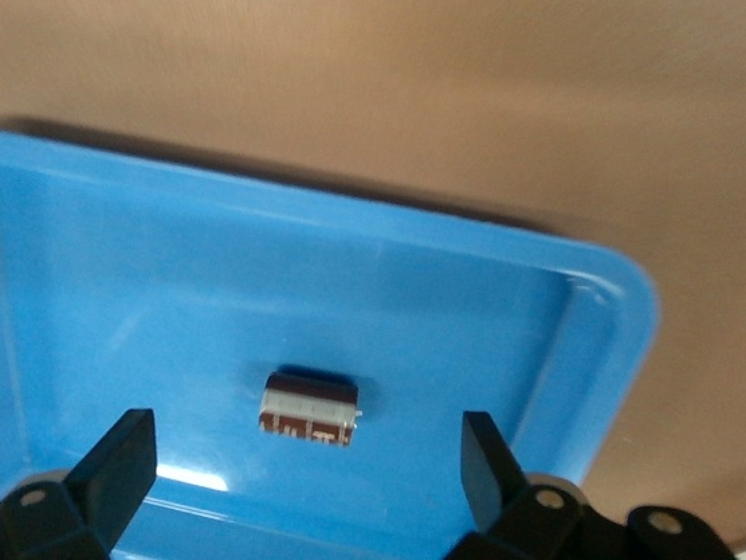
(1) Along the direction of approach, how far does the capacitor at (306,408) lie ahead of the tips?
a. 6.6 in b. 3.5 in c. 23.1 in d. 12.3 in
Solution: b.
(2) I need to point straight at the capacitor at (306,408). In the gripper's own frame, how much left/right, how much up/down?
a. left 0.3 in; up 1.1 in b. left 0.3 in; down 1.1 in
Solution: b.
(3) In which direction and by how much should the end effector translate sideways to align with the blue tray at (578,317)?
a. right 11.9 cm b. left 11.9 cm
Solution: a.
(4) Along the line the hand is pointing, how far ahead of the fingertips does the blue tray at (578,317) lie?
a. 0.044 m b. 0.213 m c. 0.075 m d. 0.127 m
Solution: c.
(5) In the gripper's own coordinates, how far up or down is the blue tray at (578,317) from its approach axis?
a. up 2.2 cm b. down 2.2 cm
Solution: a.
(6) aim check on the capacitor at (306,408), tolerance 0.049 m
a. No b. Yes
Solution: b.
